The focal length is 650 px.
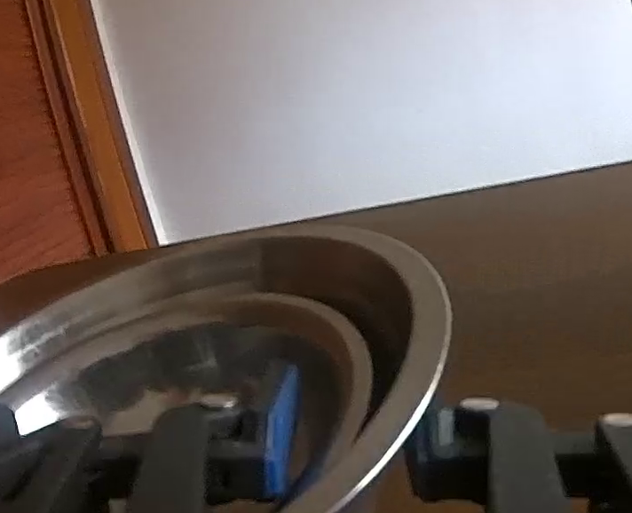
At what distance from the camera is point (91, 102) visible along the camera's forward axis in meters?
2.20

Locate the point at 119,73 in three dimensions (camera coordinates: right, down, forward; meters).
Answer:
(-0.767, -0.699, 2.369)

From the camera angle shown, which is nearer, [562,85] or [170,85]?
[562,85]

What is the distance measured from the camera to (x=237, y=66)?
2210mm

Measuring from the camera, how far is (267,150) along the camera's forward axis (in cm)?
229.0

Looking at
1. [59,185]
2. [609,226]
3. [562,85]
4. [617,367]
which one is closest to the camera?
[617,367]

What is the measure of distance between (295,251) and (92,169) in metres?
1.33

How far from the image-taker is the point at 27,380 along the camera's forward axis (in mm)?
197

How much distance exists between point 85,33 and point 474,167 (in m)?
1.47

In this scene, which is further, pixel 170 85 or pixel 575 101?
pixel 170 85

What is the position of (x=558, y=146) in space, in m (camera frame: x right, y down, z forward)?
(0.771, -0.348, 1.950)

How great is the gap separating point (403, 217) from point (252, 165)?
194.0 centimetres

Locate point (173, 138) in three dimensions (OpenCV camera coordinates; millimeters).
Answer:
(-542, -441, 2402)

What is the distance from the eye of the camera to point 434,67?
1994mm

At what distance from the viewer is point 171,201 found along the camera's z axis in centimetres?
250.6

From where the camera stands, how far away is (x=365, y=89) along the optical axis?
2.09m

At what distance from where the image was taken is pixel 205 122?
233.0 cm

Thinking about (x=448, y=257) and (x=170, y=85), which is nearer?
(x=448, y=257)

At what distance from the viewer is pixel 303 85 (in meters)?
2.16

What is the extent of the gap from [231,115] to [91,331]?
215.6 cm

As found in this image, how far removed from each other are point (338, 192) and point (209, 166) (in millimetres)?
508

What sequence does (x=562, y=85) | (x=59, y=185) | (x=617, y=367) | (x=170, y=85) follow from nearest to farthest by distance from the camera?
1. (x=617, y=367)
2. (x=59, y=185)
3. (x=562, y=85)
4. (x=170, y=85)

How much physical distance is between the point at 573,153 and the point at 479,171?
31.7 centimetres
